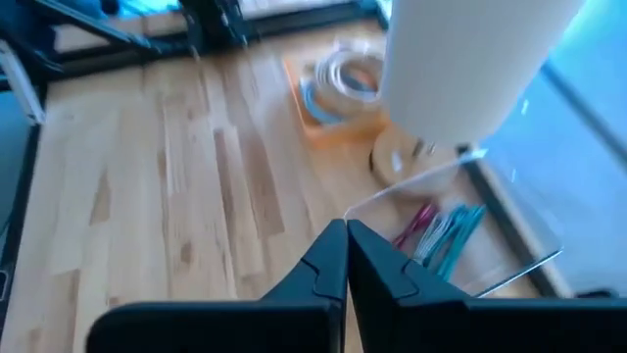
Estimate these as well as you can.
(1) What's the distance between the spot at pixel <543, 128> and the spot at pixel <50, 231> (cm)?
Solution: I'd say 87.1 cm.
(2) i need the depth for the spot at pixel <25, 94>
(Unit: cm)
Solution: I'd estimate 59.3 cm.
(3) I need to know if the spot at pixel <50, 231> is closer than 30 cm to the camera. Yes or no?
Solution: no
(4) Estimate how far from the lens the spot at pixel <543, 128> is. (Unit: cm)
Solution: 58.9 cm, roughly.
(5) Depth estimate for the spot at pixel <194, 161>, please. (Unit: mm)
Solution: Around 560 mm.
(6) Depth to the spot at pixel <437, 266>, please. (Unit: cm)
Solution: Depth: 45.2 cm.
